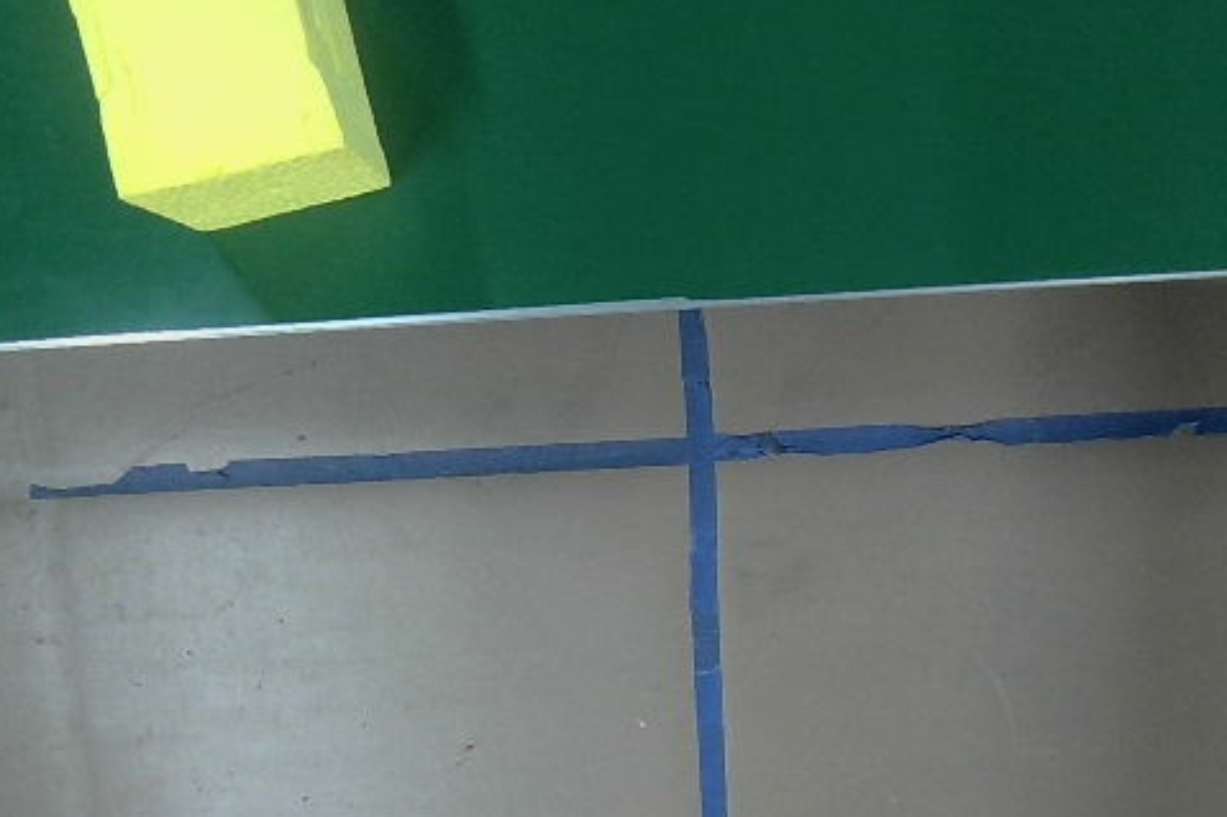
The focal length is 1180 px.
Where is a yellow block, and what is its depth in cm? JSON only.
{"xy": [224, 72], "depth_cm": 30.5}
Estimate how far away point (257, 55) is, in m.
0.305
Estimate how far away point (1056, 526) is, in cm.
44.7
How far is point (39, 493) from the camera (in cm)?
44.6
